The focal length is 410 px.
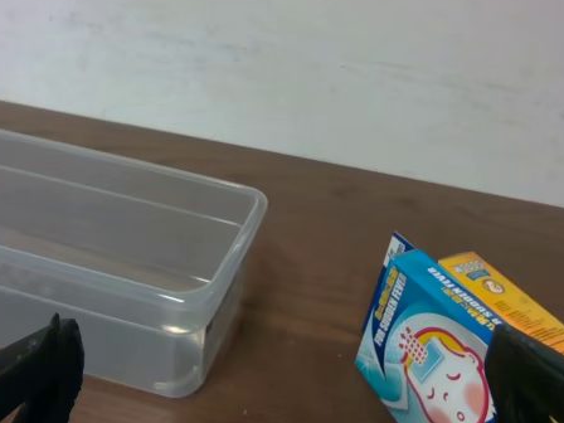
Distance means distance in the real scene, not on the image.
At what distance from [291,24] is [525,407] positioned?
518mm

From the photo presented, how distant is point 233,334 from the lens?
0.315 metres

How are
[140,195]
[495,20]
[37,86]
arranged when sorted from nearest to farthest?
[140,195]
[495,20]
[37,86]

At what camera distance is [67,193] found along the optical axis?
333mm

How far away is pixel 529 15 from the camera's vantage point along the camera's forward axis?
18.32 inches

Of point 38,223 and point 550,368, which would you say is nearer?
point 550,368

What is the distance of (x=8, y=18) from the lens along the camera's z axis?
587 mm

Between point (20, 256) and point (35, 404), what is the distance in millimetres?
172

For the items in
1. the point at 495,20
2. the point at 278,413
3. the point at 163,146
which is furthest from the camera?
the point at 163,146

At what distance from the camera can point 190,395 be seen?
0.873 feet

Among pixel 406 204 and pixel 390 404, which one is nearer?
pixel 390 404

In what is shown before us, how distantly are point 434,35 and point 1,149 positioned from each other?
0.475 metres

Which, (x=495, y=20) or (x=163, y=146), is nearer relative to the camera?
(x=495, y=20)

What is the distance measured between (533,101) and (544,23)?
0.298ft

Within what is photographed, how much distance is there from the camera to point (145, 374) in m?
0.255

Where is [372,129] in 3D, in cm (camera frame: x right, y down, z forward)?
(12.4, -11.4, 56.2)

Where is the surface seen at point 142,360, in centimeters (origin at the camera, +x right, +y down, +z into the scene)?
(-8.4, 9.0, 24.8)

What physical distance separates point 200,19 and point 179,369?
0.455 meters

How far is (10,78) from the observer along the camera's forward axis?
2.074 feet

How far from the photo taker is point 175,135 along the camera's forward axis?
24.54 inches

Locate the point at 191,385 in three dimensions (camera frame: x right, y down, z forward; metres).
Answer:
(-0.057, 0.111, 0.262)

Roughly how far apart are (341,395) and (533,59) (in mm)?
456

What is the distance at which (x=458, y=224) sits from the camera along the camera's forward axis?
1.667 ft
